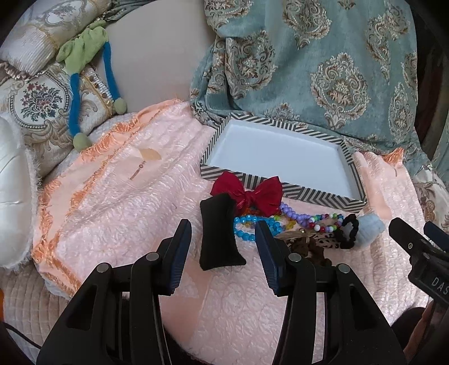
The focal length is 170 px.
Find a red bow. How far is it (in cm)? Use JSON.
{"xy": [265, 198], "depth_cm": 25.2}
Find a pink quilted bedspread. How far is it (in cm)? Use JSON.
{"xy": [123, 196], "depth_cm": 27.6}
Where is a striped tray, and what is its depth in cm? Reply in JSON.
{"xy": [307, 194], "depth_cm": 27.4}
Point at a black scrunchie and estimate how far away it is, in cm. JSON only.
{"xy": [345, 243], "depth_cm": 19.7}
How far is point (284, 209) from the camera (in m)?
0.255
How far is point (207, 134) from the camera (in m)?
0.424
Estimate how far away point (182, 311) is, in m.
0.167
